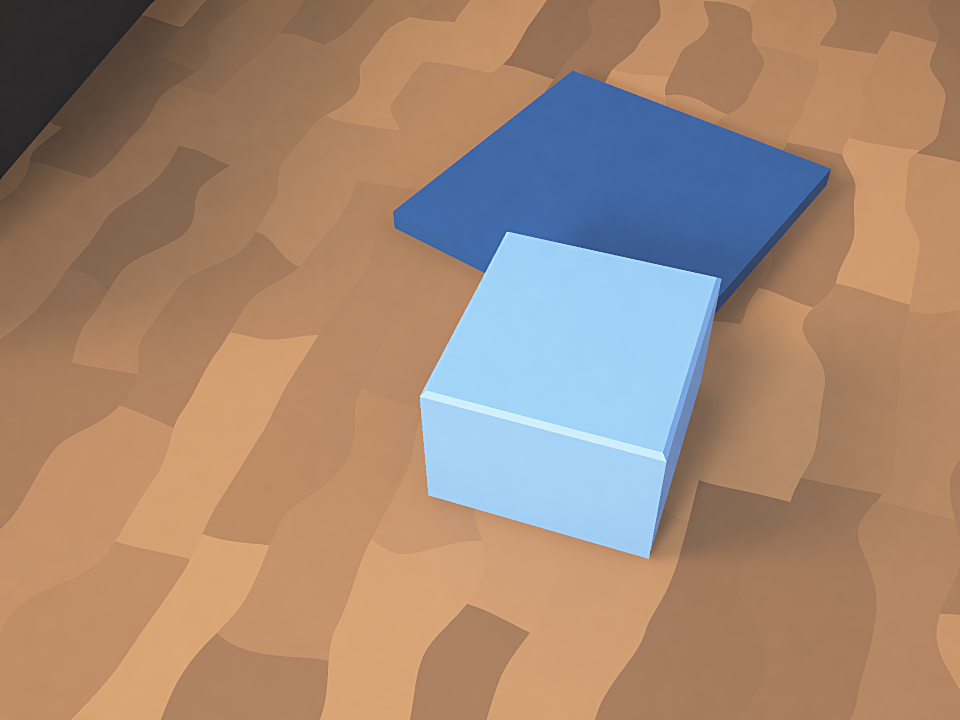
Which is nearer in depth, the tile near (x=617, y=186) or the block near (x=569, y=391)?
The block.
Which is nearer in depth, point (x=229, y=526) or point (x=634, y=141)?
Point (x=229, y=526).
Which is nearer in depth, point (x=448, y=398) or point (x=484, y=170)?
Point (x=448, y=398).
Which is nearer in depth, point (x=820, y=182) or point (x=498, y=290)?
Point (x=498, y=290).
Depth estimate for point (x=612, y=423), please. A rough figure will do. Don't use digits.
Twenty centimetres.
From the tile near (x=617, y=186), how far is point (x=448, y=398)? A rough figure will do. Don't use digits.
Twelve centimetres.
